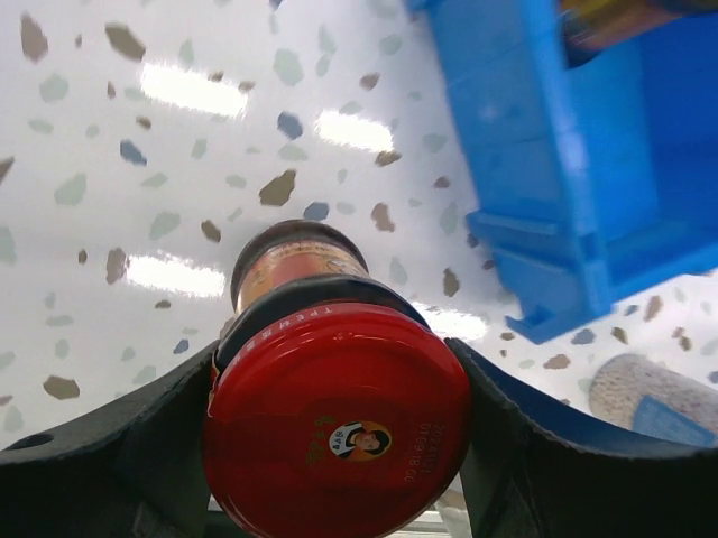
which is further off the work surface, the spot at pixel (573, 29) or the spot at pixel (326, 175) The spot at pixel (573, 29).
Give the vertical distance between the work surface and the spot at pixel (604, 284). Roughly 11.2 cm.
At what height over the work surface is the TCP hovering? Roughly 12.4 cm.
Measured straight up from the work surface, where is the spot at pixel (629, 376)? Roughly 2.1 cm.
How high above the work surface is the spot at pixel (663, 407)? Roughly 5.5 cm.
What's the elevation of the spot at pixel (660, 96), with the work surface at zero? Roughly 1.9 cm.
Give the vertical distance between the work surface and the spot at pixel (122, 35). Roughly 0.0 cm.
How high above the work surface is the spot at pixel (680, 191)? Roughly 2.4 cm.
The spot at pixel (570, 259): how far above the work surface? Roughly 10.5 cm.
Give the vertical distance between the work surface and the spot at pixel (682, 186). Roughly 2.6 cm.
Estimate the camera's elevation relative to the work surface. Roughly 26.4 cm.
